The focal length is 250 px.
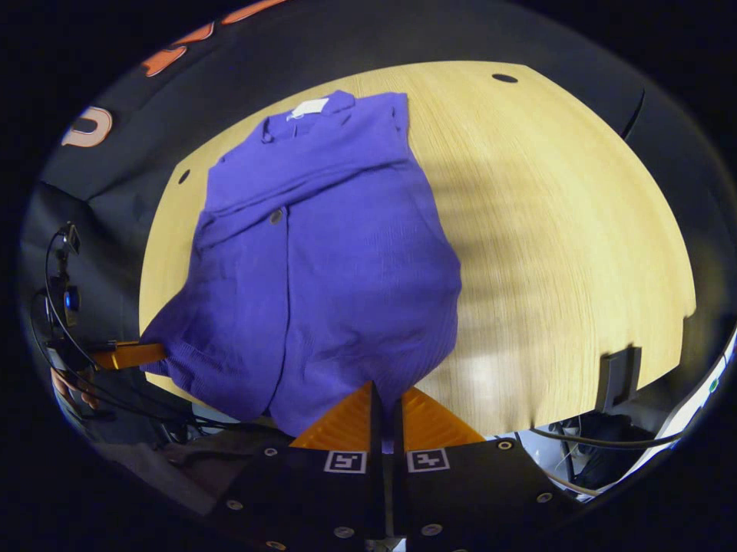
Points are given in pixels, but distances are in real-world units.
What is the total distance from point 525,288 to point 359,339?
15.8 centimetres

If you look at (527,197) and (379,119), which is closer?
(527,197)

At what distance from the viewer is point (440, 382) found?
0.193 m

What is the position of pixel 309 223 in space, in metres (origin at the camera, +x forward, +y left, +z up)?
(0.266, 0.067, 0.067)

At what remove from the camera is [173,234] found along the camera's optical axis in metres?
0.424

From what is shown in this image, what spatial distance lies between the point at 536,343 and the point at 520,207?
15.5 centimetres

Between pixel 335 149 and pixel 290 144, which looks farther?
pixel 290 144

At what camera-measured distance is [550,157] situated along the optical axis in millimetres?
213

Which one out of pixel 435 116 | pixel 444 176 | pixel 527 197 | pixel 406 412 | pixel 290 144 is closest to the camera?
pixel 406 412

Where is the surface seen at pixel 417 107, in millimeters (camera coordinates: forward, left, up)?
(297, -73, 302)

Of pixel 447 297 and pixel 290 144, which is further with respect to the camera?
pixel 290 144

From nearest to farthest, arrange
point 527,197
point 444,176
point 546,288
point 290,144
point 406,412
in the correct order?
point 406,412, point 546,288, point 527,197, point 444,176, point 290,144

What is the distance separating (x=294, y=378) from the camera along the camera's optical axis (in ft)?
0.705

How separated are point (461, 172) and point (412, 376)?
242 millimetres

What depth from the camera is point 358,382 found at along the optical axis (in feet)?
0.533

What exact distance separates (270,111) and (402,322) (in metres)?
0.623

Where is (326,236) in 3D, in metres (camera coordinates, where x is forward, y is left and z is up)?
(0.256, 0.044, 0.048)

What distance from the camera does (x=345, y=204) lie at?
0.260m

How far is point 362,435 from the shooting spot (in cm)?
8.6

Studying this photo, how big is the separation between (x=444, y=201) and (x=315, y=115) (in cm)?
32.3

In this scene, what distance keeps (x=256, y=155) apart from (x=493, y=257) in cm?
41.2

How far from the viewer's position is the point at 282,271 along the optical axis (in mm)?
256

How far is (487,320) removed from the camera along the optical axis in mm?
196
